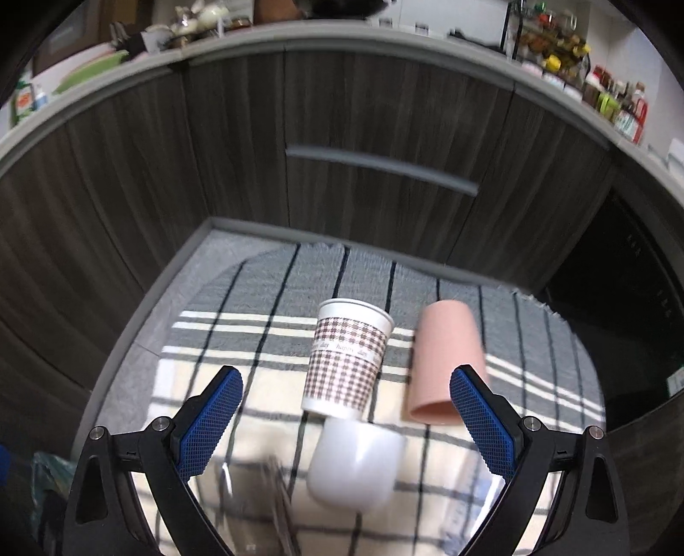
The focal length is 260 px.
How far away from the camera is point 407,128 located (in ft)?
1.917

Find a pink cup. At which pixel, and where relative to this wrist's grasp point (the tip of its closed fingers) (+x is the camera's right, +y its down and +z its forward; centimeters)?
(445, 358), offset (7.8, 1.6, 6.6)

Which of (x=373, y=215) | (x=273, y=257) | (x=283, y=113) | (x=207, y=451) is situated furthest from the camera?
(x=373, y=215)

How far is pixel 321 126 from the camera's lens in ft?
2.077

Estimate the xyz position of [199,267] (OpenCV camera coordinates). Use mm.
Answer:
(-589, -105, 940)

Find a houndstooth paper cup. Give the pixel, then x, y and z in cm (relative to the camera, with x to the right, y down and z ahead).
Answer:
(346, 362), at (0.1, 5.3, 19.7)

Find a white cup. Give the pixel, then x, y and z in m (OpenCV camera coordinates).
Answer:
(355, 462), at (0.006, 0.111, 0.148)

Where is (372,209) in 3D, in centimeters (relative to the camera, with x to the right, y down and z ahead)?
(8.7, -26.8, 81.5)

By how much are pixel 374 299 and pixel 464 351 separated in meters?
0.133

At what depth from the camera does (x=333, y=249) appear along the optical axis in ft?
1.162

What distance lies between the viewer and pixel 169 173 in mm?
675

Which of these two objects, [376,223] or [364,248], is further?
[364,248]

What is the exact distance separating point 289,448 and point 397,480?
0.331 feet

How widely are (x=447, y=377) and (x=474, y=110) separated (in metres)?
0.653

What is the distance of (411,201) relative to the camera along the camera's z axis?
2.474ft

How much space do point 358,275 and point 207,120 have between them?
0.799m

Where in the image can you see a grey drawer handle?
(382,164)

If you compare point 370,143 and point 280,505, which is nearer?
point 280,505

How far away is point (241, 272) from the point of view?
12.46 inches

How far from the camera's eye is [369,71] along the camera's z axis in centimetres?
48.0

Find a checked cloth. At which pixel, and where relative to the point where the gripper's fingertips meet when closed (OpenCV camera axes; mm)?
(257, 342), offset (-93, 15, 132)

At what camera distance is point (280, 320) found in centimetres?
28.1
